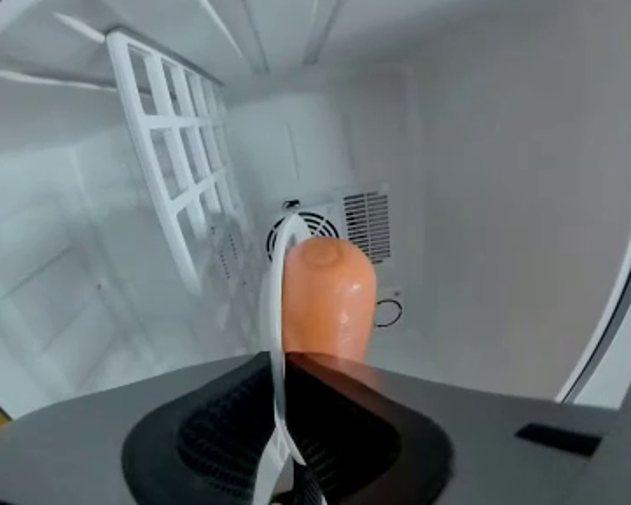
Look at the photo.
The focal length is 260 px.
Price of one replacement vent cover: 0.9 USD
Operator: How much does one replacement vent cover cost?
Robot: 0.9 USD
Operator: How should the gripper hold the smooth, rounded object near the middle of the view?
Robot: Gently but firmly, around its sides.
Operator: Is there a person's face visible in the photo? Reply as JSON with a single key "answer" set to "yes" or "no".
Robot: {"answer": "no"}
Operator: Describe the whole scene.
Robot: A gripper camera looks across a mostly white space with pale walls. A smooth orange object with a rounded end sits near the middle, next to a thin white upright piece. A white grid-like rack stands on the left, and there are round and slatted vents in the background.
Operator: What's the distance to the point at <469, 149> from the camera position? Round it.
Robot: Close to 18 cm.
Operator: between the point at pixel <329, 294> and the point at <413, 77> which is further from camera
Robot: The point at <413, 77>, it's more distant.
